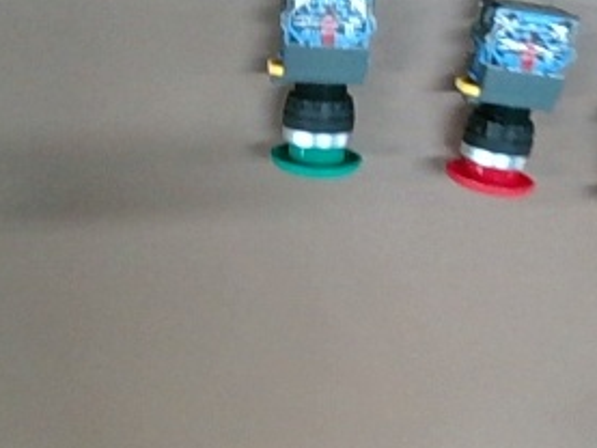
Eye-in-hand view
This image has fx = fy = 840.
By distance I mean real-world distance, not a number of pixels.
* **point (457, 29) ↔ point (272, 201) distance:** 10.9 centimetres
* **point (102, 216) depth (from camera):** 37.2 centimetres
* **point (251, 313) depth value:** 39.6 centimetres
